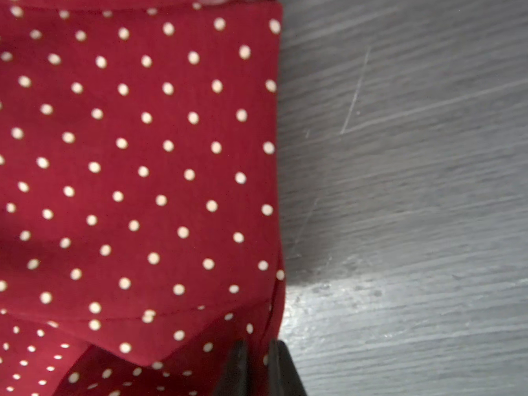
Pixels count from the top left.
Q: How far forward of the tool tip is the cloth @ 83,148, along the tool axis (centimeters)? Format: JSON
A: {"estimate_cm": 3.2}
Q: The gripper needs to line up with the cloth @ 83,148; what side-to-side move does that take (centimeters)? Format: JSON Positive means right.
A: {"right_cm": -6.2}
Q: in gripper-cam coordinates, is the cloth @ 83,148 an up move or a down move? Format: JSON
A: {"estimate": "up"}
